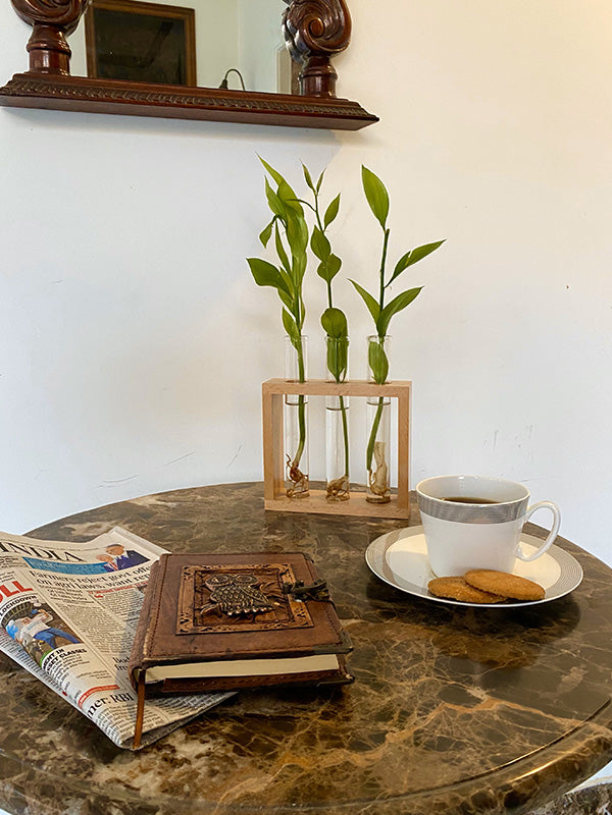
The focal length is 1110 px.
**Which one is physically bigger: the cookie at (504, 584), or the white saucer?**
the white saucer

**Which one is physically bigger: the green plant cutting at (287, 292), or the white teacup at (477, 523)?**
the green plant cutting

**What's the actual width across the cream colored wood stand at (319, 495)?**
13.9 centimetres

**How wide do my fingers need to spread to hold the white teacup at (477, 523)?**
6.9 centimetres

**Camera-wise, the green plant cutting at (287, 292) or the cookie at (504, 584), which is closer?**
the cookie

